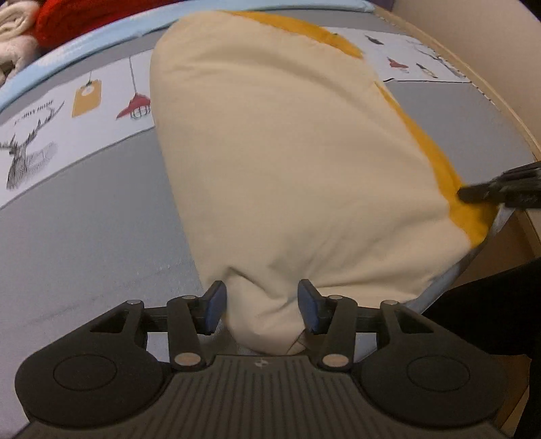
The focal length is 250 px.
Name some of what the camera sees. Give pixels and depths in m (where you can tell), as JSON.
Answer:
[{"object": "large cream garment", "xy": [287, 152], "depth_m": 0.186}, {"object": "deer", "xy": [30, 152]}, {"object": "grey bed cover", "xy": [84, 236], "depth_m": 0.227}]

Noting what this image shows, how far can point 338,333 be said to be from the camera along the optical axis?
75 millimetres

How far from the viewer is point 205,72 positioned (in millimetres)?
196

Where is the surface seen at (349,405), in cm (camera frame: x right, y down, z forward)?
(1.9, 4.0, 4.3)

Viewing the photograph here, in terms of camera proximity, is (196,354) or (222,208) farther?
(222,208)

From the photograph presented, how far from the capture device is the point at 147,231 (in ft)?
0.78

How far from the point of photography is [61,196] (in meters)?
0.25

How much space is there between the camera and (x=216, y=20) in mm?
220

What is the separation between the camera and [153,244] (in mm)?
232

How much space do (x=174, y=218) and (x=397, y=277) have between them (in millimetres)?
216

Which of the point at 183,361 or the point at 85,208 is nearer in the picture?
the point at 183,361

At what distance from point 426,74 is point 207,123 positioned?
0.70 metres

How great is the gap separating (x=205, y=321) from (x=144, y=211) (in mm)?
191

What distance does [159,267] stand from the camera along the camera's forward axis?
222 mm

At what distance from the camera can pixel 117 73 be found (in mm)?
387

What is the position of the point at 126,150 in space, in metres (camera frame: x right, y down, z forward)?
(-0.183, -0.101, 0.288)

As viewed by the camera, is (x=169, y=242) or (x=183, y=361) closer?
(x=183, y=361)

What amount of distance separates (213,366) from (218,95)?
7.75 inches
